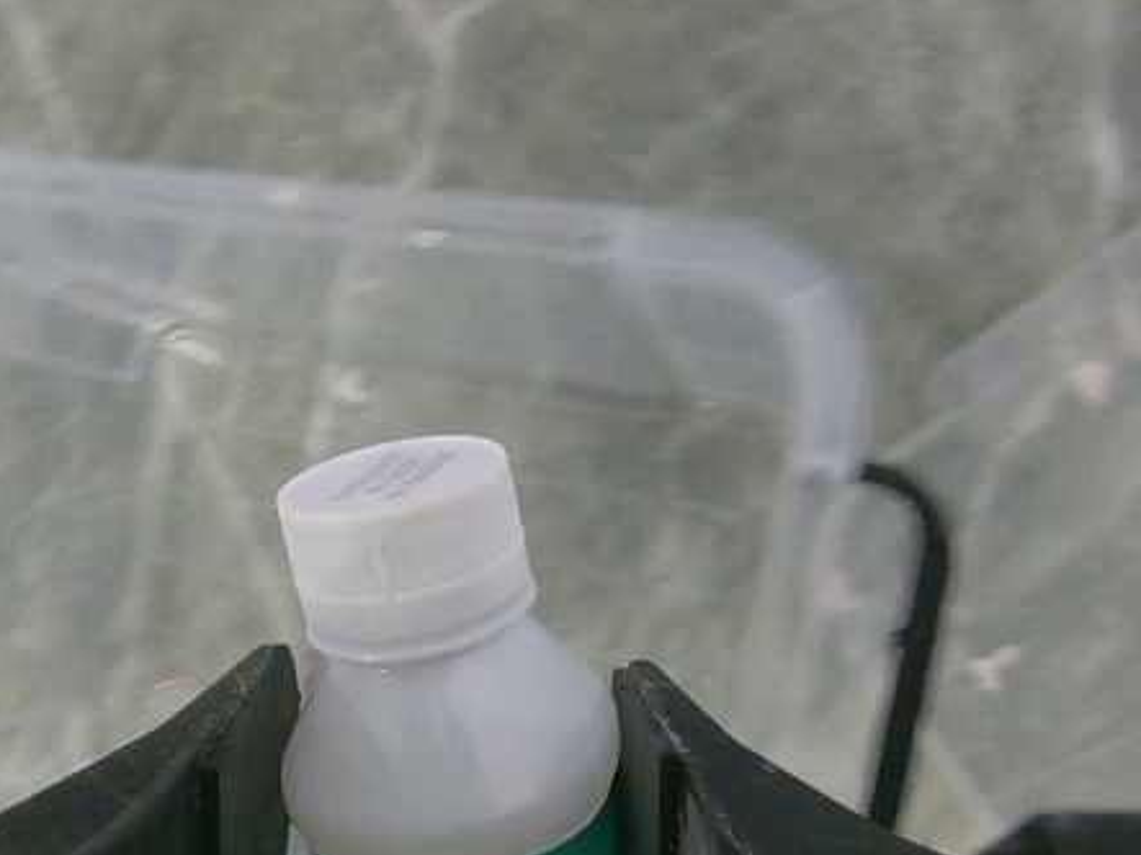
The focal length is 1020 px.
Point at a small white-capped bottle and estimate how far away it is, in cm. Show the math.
Position in the image: (452, 748)
Edges: (297, 828), (611, 804)
Apparent size = sqrt((611 - 297)^2 + (828 - 804)^2) = 315 px
Real size: about 3.9 cm
Depth = focal length * real size / apparent size = 1020 * 3.9 / 315 = 12.6 cm
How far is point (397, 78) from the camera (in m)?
0.293
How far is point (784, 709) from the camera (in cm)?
26.3
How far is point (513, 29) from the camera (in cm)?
28.3
